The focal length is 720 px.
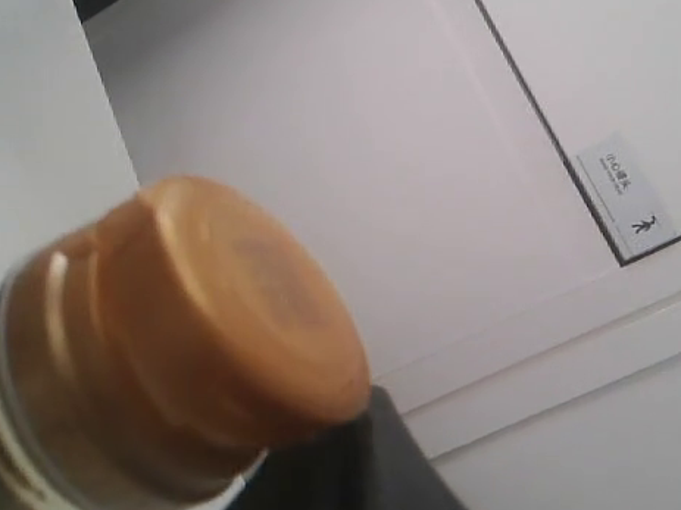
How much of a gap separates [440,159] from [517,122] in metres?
0.119

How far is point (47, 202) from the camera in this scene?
509 millimetres

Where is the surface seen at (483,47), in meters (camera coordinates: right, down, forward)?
(0.210, -0.305, 1.065)

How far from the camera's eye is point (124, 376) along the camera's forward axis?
86 millimetres

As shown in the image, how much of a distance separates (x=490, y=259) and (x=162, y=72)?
64.8 cm

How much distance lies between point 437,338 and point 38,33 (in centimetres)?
63.7

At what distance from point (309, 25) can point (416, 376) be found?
58.2 centimetres

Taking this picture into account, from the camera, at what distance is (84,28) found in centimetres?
131.5

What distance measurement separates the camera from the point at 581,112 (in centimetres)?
100.2

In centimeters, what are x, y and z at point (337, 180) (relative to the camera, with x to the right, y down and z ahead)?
(-0.4, -11.5, 110.9)

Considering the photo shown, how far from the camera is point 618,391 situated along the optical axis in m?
0.933

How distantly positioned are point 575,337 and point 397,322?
0.243 metres

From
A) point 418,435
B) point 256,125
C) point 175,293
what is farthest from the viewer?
point 256,125

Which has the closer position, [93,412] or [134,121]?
[93,412]

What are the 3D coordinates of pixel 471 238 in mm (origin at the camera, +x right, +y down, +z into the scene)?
(186, -23, 1028)

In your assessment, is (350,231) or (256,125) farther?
(256,125)

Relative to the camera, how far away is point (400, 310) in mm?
1044

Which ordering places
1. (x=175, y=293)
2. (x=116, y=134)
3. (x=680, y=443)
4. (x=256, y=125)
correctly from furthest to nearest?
(x=256, y=125) > (x=680, y=443) > (x=116, y=134) > (x=175, y=293)

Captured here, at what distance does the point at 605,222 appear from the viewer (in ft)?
3.181

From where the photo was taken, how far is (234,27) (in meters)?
1.211

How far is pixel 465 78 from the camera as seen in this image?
106.7cm

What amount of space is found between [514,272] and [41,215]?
26.47 inches

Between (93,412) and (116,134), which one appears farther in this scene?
(116,134)
